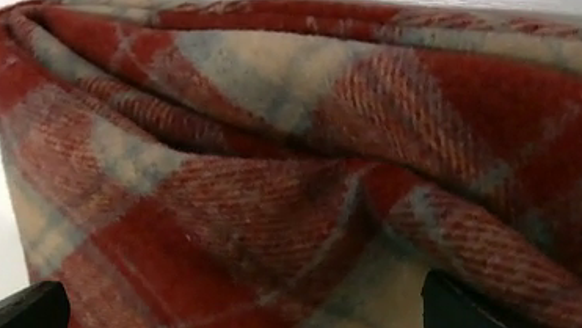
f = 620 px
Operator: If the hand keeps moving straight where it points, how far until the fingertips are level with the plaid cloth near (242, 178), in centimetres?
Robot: Approximately 2.4 cm.
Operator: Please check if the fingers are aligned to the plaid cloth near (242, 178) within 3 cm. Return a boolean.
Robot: True
